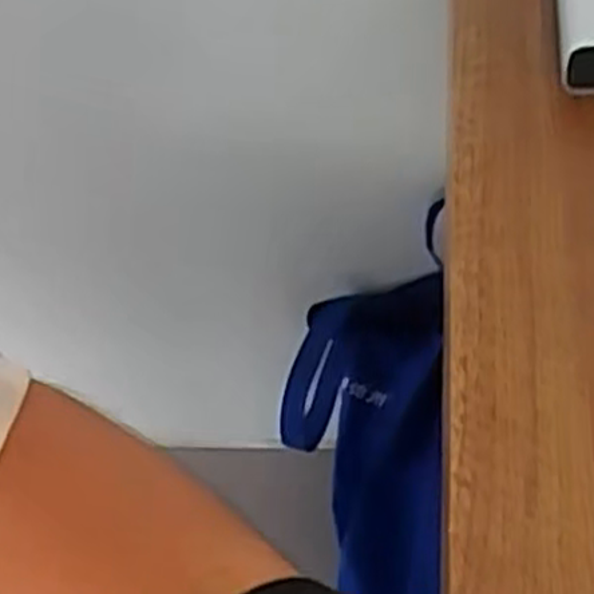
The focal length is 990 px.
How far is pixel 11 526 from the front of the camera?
30.7 cm

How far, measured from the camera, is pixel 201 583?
26.4cm

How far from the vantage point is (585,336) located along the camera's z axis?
384 mm

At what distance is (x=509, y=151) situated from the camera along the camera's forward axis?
0.451m

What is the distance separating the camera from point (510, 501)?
33.9 centimetres

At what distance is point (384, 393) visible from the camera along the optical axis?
37.13 inches

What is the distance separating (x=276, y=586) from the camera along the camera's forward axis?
257mm

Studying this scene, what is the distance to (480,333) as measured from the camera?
0.385 metres

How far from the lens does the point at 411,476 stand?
0.808 meters
